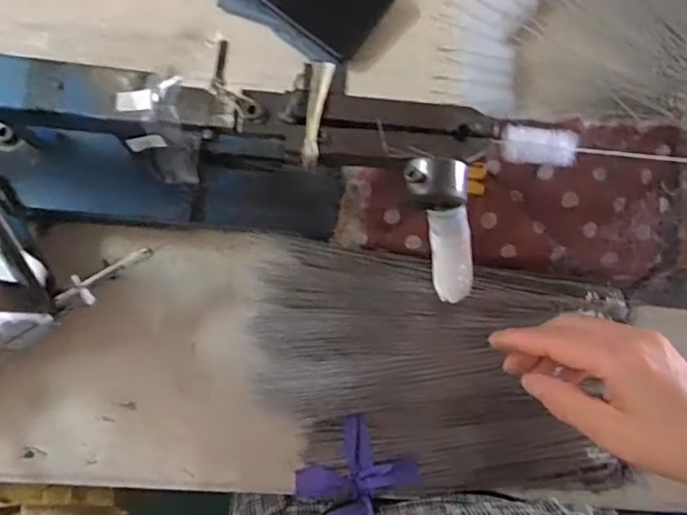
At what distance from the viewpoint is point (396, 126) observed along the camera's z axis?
13.51 inches

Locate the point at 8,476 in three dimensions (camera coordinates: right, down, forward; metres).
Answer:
(-0.248, 0.163, 0.453)

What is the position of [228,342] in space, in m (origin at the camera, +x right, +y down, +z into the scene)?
(-0.092, 0.068, 0.488)

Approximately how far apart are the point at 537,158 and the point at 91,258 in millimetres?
340

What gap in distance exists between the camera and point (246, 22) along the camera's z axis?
50.3cm

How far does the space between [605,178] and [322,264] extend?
21.9cm

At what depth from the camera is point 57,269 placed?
479 millimetres

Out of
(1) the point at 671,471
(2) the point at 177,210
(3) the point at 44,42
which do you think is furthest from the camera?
(3) the point at 44,42

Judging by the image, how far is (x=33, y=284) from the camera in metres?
0.363

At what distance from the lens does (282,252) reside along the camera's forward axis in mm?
467

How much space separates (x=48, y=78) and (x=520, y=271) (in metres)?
0.336

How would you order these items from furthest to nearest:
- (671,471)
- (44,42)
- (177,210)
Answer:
1. (44,42)
2. (177,210)
3. (671,471)

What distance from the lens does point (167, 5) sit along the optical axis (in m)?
0.505

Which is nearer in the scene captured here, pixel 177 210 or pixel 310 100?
pixel 310 100

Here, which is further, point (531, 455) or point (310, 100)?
point (531, 455)

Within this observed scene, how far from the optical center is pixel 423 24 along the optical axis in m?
0.516

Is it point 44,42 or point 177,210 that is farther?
point 44,42

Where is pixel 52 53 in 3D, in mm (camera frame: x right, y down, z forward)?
(-233, -164, 490)

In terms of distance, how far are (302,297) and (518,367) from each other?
172 mm

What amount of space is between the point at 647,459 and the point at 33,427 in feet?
1.350

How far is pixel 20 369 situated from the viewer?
0.451 meters

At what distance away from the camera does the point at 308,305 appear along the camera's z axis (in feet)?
1.552

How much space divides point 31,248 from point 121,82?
0.147m
